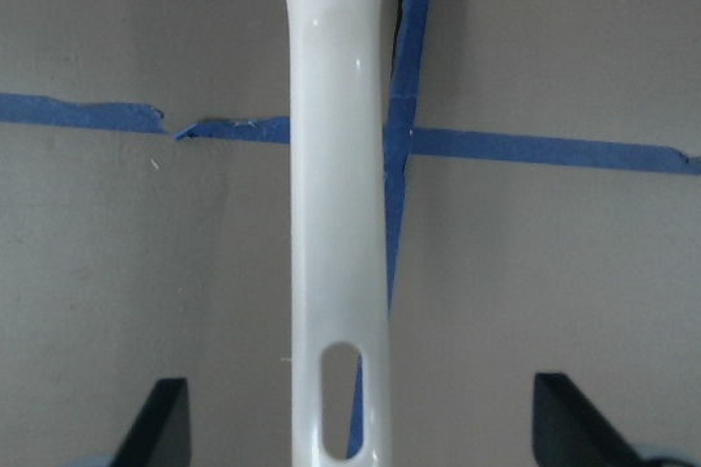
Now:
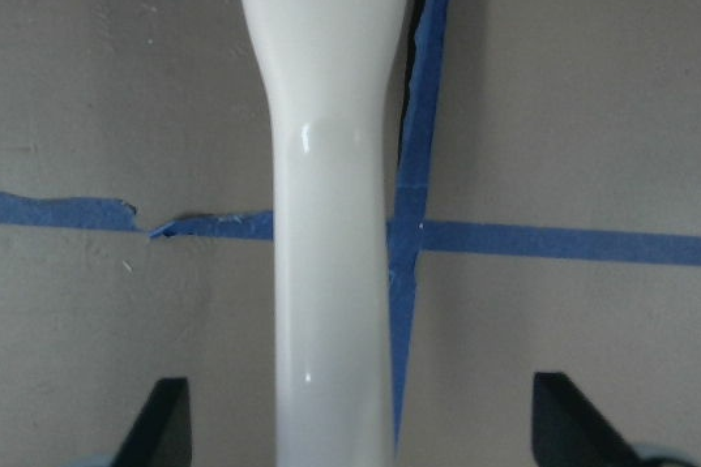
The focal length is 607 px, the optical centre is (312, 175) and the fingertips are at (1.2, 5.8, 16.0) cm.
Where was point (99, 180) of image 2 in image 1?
[131, 87]
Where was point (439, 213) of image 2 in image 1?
[426, 121]
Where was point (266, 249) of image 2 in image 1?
[277, 150]
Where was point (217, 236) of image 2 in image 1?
[233, 139]
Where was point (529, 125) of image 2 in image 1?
[505, 43]
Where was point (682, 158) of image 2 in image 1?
[635, 74]
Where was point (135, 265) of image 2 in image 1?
[161, 163]
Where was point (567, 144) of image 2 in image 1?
[537, 60]
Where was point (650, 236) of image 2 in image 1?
[608, 144]
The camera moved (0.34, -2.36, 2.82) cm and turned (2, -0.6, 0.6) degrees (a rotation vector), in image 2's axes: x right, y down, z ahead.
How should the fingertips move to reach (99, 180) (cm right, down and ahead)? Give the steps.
In image 1: (131, 87)
Lens distortion: small
With the camera's turn undone = (131, 87) rotated by (-2, 0.6, -0.6) degrees = (138, 111)
Shift in y = 111 - 180 = -69 px
Pixels from centre = 111 - 175 = -64 px
Depth = (focal length × move down - pixels from centre × move ahead) / shift = (607 × (-2.36) - (-64) × 2.82) / (-69) = (-1432.52 - (-180.48)) / (-69) = -1252.04 / (-69) = 18.1 cm
Right of the camera = (x - centre x) × depth / focal length = (99 - 312) × 18.1 / 607 = -6.4 cm
Down from the camera = (y - centre y) × depth / focal length = (180 - 175) × 18.1 / 607 = 0.1 cm
From the fingertips = (right, down, depth) - fingertips = (-6.4, 0.1, 18.1) - (1.2, 5.8, 16.0) = (-7.6, -5.7, 2.1) cm
Would the fingertips close on that exact spot? no
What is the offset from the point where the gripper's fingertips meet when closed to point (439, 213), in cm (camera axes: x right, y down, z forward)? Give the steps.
In image 1: (426, 121)
Lens distortion: small
With the camera's turn undone = (426, 121) rotated by (-2, 0.6, -0.6) degrees = (432, 141)
Shift in y = 141 - 213 = -72 px
Pixels from centre = 141 - 175 = -34 px
Depth = (focal length × move down - pixels from centre × move ahead) / shift = (607 × (-2.36) - (-34) × 2.82) / (-72) = (-1432.52 - (-95.88)) / (-72) = -1336.64 / (-72) = 18.6 cm
Right of the camera = (x - centre x) × depth / focal length = (439 - 312) × 18.6 / 607 = 3.9 cm
Down from the camera = (y - centre y) × depth / focal length = (213 - 175) × 18.6 / 607 = 1.2 cm
From the fingertips = (right, down, depth) - fingertips = (3.9, 1.2, 18.6) - (1.2, 5.8, 16.0) = (2.7, -4.6, 2.6) cm
Would the fingertips close on that exact spot? no
